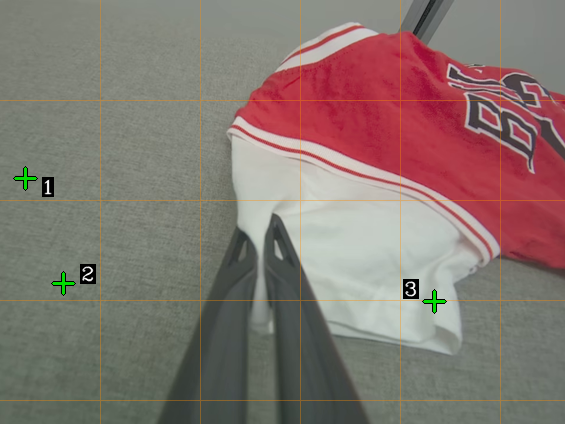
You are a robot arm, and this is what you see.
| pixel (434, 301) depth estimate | 13.6 cm |
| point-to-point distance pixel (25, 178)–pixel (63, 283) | 6.7 cm |
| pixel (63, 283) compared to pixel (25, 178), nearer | Pixel (63, 283) |
